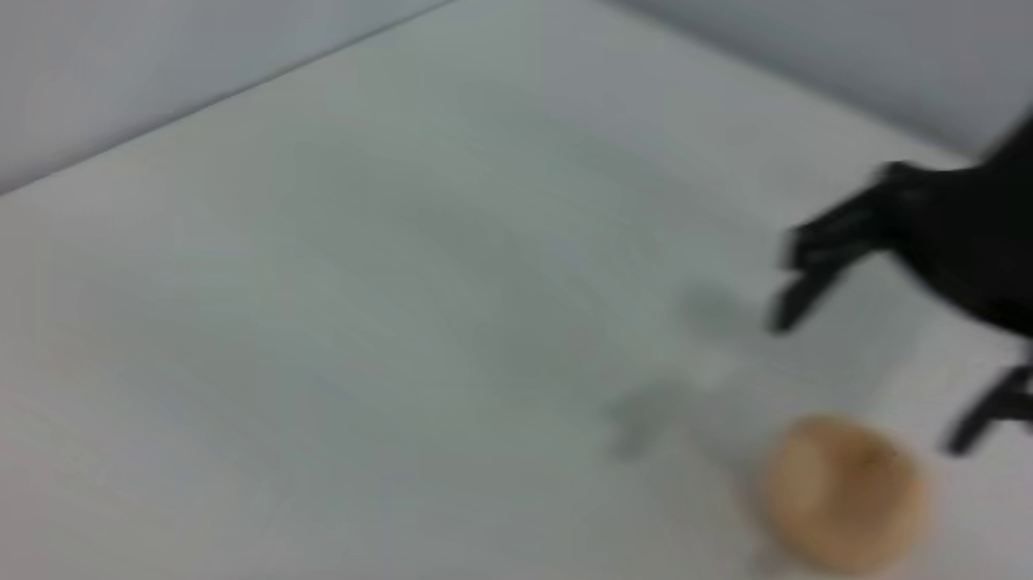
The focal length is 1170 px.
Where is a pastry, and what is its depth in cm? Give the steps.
Location: (843, 490)
Opposite edges: (759, 476), (923, 517)
Size in the image = √((923 − 759)² + (517 − 476)²) = 169 px
Actual size ≈ 6.7 cm
Depth = focal length × actual size ÷ size in the image = 1170 × 6.7 ÷ 169 = 46.4 cm
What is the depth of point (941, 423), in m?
0.57
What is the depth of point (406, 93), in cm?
69.0
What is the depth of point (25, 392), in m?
0.42
